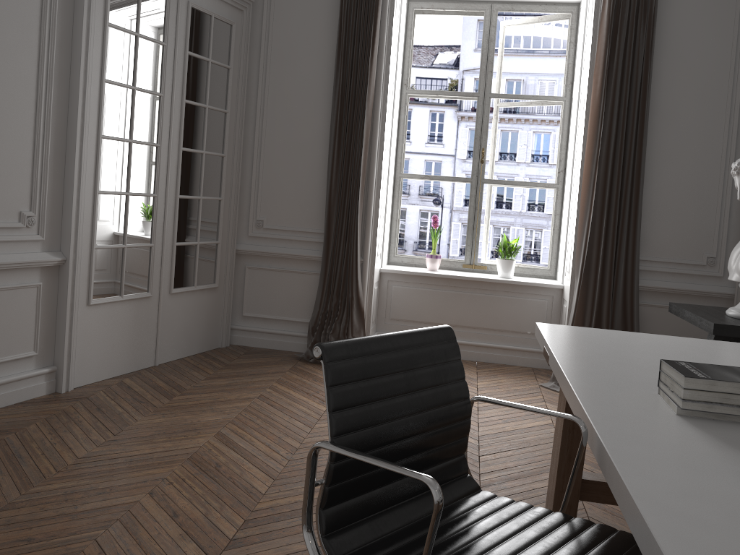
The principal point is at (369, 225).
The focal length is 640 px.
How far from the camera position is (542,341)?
103 inches

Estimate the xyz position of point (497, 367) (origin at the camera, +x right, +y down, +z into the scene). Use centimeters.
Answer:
(101, 113, 507)

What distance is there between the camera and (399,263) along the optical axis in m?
5.64

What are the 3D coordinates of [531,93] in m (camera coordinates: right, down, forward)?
(2.07, -1.69, 8.19)

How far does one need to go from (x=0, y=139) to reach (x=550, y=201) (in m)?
6.44

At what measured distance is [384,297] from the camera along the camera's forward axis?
5344 mm

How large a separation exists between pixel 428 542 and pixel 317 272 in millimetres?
3996

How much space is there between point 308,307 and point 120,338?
1495 millimetres

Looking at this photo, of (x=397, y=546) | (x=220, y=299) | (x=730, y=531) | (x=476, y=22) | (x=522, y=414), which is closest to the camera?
(x=730, y=531)

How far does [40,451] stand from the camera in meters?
2.89

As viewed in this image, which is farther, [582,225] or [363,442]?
[582,225]

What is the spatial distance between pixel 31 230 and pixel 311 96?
2.33m

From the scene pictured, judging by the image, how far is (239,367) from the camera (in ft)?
14.8

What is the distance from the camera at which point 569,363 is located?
213 centimetres

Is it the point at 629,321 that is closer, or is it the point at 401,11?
the point at 629,321

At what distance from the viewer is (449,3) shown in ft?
18.1

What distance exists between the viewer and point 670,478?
123 centimetres

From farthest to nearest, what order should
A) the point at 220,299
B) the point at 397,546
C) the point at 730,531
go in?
the point at 220,299 → the point at 397,546 → the point at 730,531

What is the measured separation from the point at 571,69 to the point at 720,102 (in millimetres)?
1220

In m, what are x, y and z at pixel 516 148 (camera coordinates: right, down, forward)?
(1.89, -1.00, 8.25)

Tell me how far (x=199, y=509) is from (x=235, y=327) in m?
2.73

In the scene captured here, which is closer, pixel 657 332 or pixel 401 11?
pixel 657 332

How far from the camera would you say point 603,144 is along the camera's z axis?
181 inches
